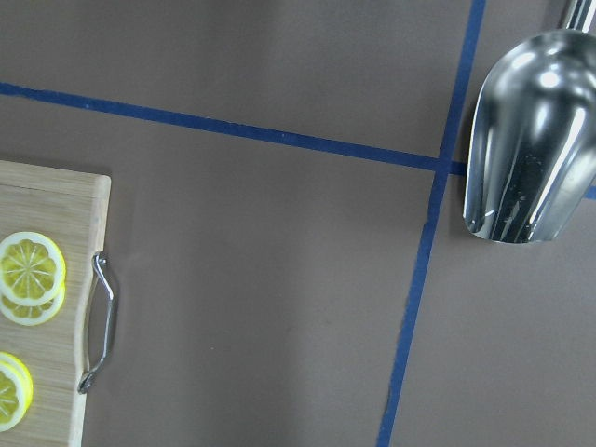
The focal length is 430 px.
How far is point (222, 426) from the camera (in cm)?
35.8
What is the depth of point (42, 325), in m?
0.345
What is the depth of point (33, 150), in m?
0.355
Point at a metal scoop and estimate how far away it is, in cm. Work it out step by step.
Pixel: (526, 140)
Edges: (525, 242), (542, 32)
Size in the image = sqrt((542 - 525)**2 + (242 - 32)**2) = 211 px
True size ~ 14.5 cm
Depth = focal length * true size / size in the image = 430 * 14.5 / 211 = 29.5 cm
